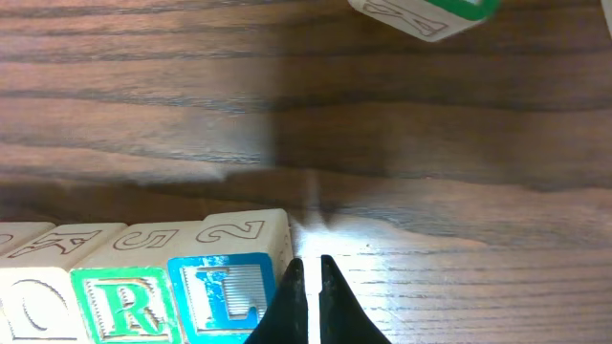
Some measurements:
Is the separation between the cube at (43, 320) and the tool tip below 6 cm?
no
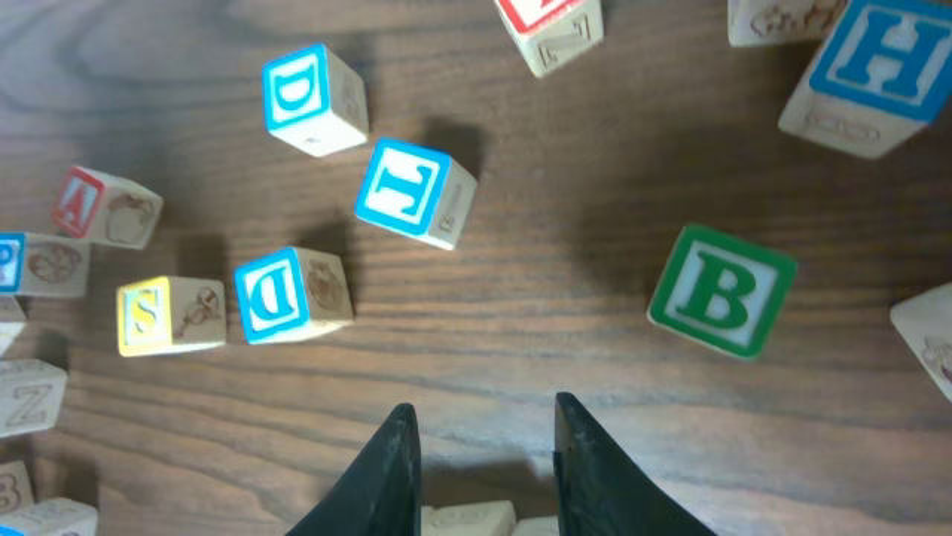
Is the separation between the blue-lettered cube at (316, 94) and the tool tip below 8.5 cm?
no
